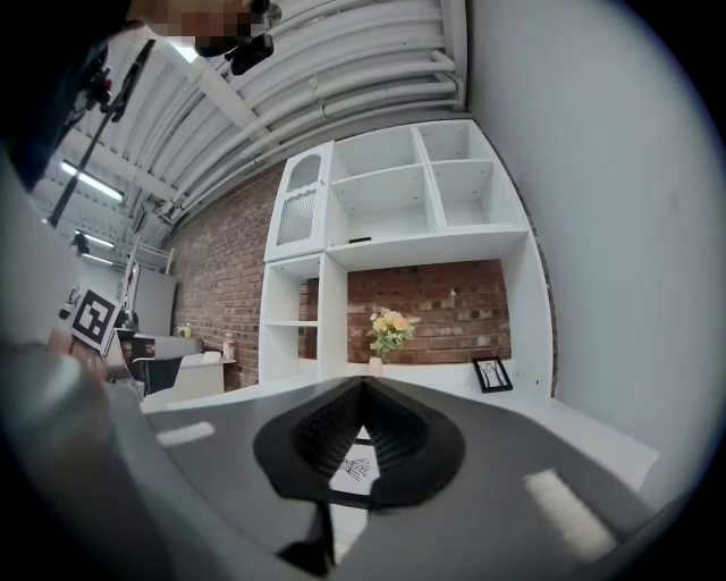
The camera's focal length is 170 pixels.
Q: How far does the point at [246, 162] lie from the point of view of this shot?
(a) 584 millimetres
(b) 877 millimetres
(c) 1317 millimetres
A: (c) 1317 millimetres
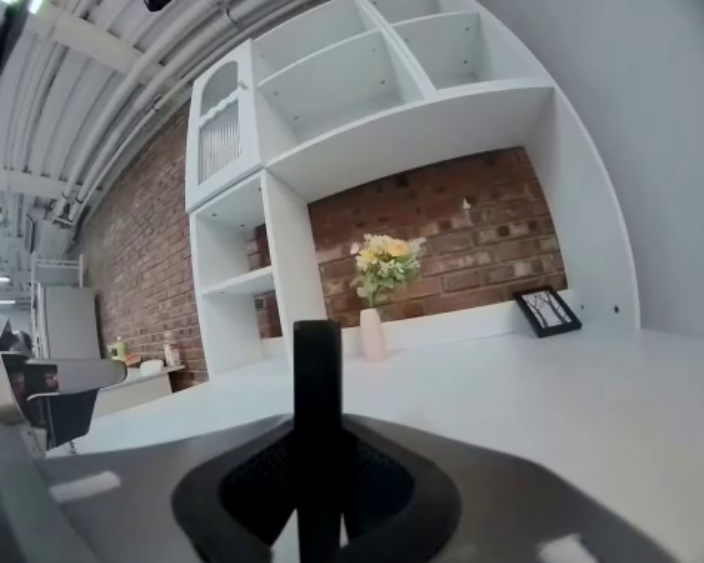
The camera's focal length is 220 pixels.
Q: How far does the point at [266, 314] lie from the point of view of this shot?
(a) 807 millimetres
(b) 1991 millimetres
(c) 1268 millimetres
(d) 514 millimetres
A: (a) 807 millimetres
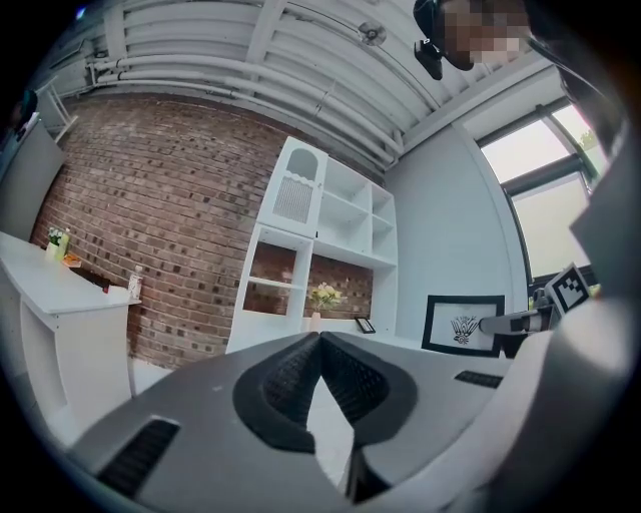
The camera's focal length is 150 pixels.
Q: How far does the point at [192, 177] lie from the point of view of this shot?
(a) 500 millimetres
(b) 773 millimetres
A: (b) 773 millimetres
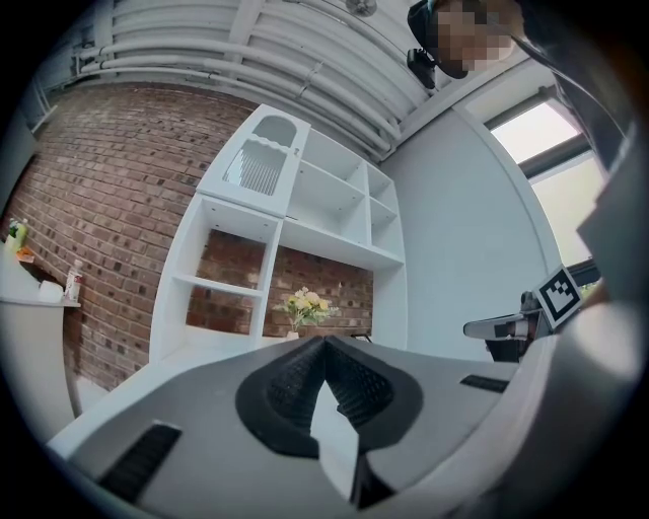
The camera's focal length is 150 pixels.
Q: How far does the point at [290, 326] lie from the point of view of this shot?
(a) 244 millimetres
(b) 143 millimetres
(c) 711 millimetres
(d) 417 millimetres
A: (c) 711 millimetres
